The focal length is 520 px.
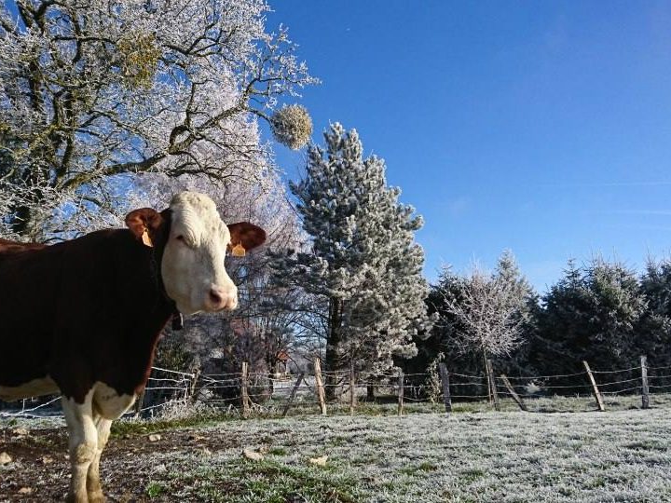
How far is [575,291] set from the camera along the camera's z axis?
23.9m

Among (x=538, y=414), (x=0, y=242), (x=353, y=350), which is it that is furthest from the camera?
(x=353, y=350)

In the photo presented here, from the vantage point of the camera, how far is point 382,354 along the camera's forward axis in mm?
21503

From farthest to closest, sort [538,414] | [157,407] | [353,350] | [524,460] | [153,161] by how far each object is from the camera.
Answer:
[353,350], [157,407], [538,414], [153,161], [524,460]

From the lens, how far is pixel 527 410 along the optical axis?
1645cm

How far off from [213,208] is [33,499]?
9.92ft

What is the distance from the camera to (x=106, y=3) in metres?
8.99

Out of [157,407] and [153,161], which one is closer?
[153,161]

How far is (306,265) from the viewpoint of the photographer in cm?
2178

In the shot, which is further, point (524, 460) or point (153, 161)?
point (153, 161)

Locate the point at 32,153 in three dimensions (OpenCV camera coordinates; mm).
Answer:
(-5341, -1731, 9162)

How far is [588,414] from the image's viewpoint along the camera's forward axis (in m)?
13.5

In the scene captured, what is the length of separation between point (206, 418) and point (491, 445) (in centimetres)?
859

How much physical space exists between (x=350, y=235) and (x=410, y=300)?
13.4ft

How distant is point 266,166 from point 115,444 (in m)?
6.39

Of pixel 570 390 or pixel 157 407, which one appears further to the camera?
pixel 570 390

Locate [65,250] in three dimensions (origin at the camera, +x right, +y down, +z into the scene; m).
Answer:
(-2.02, -0.01, 3.89)

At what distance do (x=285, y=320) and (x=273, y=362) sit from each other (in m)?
1.95

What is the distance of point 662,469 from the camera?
504cm

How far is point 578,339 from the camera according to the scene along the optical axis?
23.3 meters

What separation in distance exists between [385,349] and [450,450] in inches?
590

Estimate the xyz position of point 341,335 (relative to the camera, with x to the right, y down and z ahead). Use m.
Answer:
(0.25, 3.49, 21.53)

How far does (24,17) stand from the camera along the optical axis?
9.10 meters
